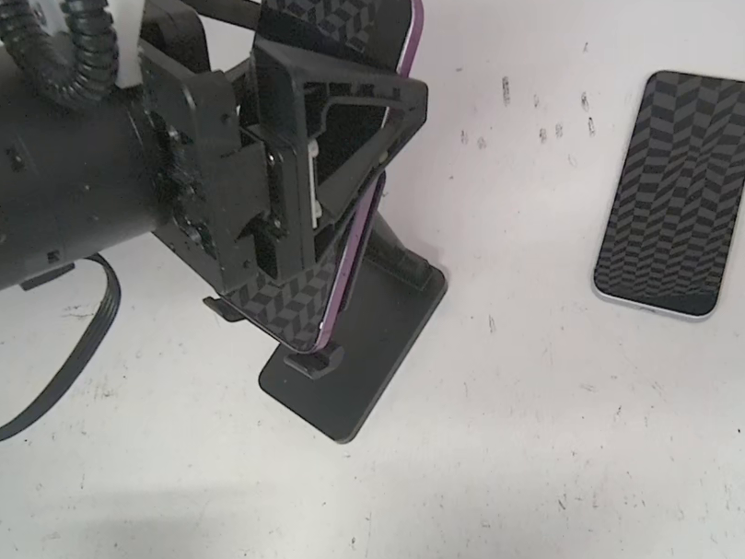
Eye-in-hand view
Tell me how long the phone at x=669, y=225 is, end to end. Reply in plain English. From one end to the other, the phone at x=669, y=225 is roughly 15.4 cm.
Would a ruler show the phone at x=669, y=225 as wider than 10 cm? Write 1 for yes and 0 for no. 0
Please tell me the depth of the phone at x=669, y=225 as seen from the camera. Reply in plain English. The phone at x=669, y=225 lies at roughly 36.8 cm from the camera.
